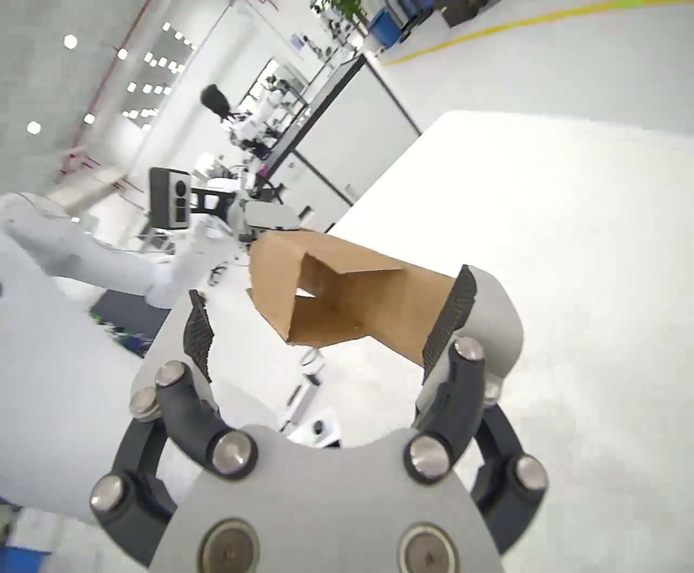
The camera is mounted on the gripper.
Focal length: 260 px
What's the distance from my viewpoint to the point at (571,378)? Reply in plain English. That's 9.3 in.
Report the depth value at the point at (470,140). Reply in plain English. Looks like 21.5 in.
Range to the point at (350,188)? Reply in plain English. Around 39.9 in.
